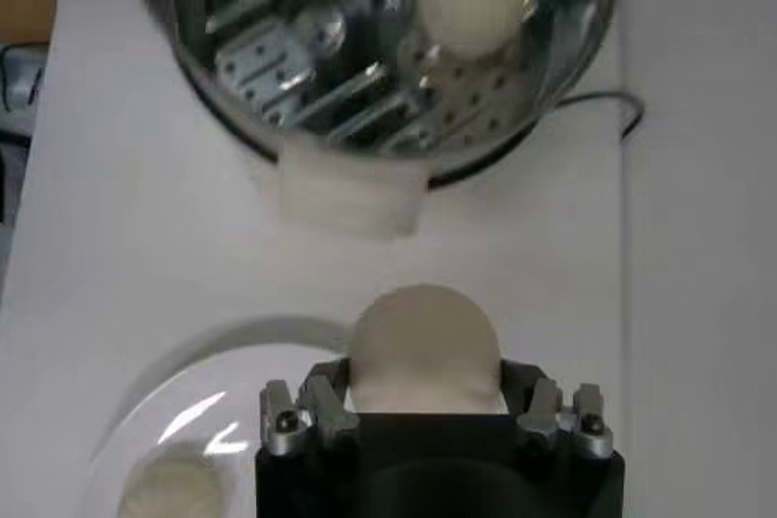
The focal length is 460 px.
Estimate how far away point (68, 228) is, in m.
0.42
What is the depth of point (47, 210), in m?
0.42
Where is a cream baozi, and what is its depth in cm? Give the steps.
Location: (424, 341)
Edge pixels: (348, 349), (498, 349)
Size in pixels = 498 - 348 = 150 px
Real size ≈ 7.5 cm
Distance = focal length × real size / size in pixels = 460 × 7.5 / 150 = 23.0 cm
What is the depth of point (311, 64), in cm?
32.4
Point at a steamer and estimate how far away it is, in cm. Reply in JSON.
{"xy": [370, 58], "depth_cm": 33.2}
